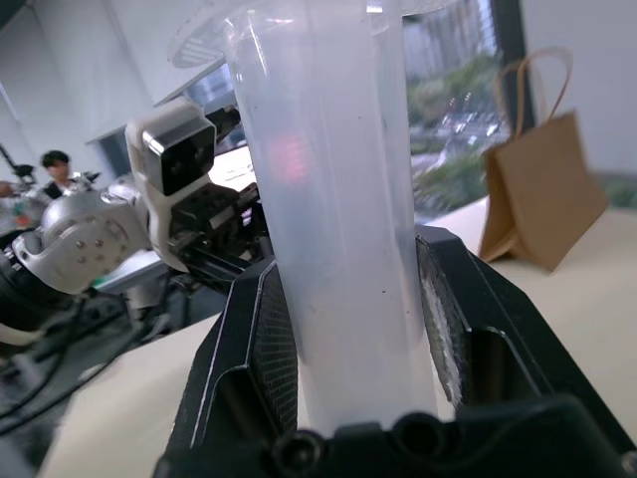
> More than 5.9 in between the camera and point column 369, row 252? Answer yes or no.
No.
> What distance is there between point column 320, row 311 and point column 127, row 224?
9.4 in.
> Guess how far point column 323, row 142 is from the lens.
2.9 in.
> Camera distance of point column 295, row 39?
2.7 in.
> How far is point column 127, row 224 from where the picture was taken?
11.0 in.
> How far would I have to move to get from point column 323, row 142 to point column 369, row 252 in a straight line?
0.9 in.
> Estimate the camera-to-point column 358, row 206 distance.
3.0 in.
